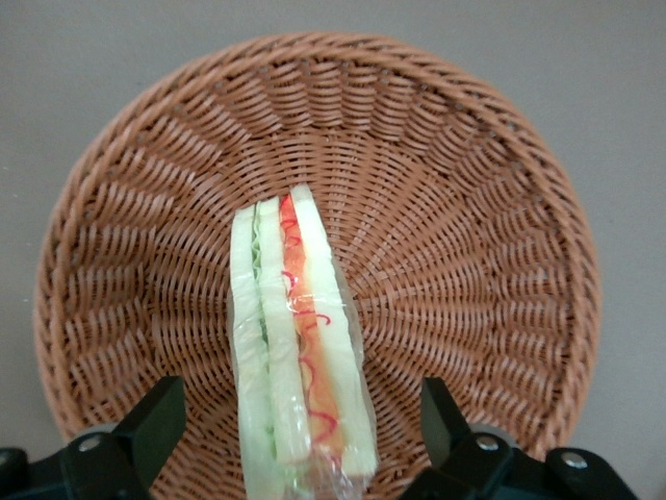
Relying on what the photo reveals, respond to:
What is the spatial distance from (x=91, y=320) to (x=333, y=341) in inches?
5.62

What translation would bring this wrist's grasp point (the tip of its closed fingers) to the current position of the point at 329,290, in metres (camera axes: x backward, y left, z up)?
(-0.018, -0.009, 0.037)

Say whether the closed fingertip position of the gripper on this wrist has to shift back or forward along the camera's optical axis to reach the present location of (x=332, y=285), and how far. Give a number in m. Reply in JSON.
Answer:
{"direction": "forward", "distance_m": 0.019}

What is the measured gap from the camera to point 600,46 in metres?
0.266

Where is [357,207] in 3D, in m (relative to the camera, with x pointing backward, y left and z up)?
(-0.244, -0.013, 0.029)

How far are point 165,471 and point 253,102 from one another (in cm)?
21.1

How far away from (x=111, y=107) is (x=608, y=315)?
353 mm

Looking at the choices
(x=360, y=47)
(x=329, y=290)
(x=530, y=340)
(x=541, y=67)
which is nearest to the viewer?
(x=329, y=290)

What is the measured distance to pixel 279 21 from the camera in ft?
0.828

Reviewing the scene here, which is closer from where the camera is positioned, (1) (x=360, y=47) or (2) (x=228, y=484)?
(1) (x=360, y=47)

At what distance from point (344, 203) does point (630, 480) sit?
27.8 cm

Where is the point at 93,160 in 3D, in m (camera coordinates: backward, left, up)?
(-0.200, 0.121, 0.047)

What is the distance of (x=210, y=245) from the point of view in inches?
9.54

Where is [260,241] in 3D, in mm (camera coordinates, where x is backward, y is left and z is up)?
(-199, 37, 7)

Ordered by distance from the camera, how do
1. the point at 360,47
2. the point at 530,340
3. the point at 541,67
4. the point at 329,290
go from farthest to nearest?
the point at 541,67 > the point at 530,340 > the point at 360,47 > the point at 329,290

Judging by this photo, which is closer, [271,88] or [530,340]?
[271,88]

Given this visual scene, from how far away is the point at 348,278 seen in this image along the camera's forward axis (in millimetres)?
249

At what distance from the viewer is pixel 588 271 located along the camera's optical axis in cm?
21.3

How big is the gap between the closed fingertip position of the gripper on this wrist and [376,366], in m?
0.097

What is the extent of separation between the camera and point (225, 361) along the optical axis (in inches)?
9.69

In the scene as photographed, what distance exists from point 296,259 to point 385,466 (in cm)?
15.0

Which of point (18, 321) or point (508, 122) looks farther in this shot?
point (18, 321)

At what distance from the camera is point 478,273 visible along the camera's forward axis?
253 millimetres

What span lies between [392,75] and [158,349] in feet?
0.681

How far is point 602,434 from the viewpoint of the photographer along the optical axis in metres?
0.279

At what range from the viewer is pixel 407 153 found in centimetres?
24.8

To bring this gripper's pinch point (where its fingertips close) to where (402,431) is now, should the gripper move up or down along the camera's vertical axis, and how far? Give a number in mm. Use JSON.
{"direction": "down", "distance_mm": 59}
